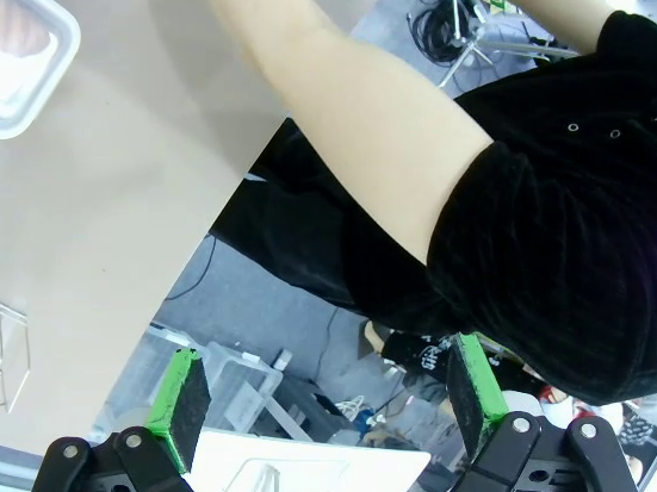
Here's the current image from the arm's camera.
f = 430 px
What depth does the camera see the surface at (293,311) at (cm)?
204 cm.
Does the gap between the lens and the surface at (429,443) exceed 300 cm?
Yes.
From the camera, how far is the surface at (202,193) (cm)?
53 cm.
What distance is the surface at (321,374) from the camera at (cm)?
234 cm.
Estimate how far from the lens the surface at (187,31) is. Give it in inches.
17 in.
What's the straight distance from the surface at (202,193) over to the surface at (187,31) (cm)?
20 cm.
